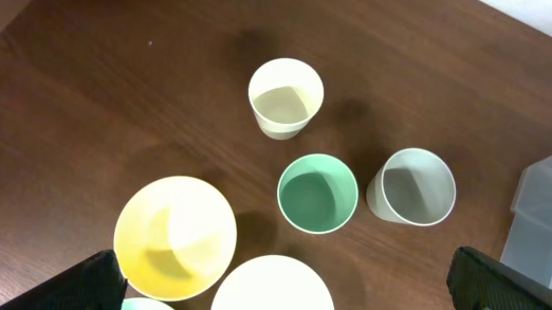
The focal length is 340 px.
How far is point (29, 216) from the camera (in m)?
0.379
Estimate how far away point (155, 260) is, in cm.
37.2
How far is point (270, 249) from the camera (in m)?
0.391
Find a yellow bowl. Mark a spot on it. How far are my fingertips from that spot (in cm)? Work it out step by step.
Where the fingertips would meet: at (285, 267), depth ≈ 9.5 cm
Yellow bowl: at (177, 228), depth ≈ 38.7 cm
Forward = object depth − fingertip depth = 38.7 − 9.5 = 29.2 cm
Right of the fingertips ≈ -12.6 cm
Down from the fingertips ≈ 5.9 cm
Distance = √(forward² + right² + down²) = √(29.2² + (-12.6)² + 5.9²) = 32.3 cm
